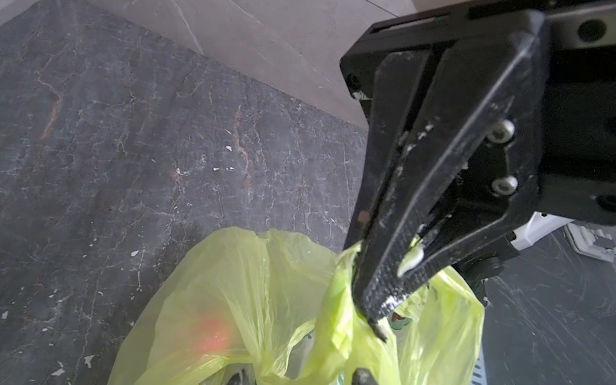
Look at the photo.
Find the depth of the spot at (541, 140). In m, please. 0.106 m
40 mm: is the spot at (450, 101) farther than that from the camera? Yes
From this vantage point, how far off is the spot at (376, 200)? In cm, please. 9.6 cm
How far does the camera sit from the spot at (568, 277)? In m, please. 0.624 m
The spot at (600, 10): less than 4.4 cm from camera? No
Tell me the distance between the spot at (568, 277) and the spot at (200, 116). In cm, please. 74.7 cm
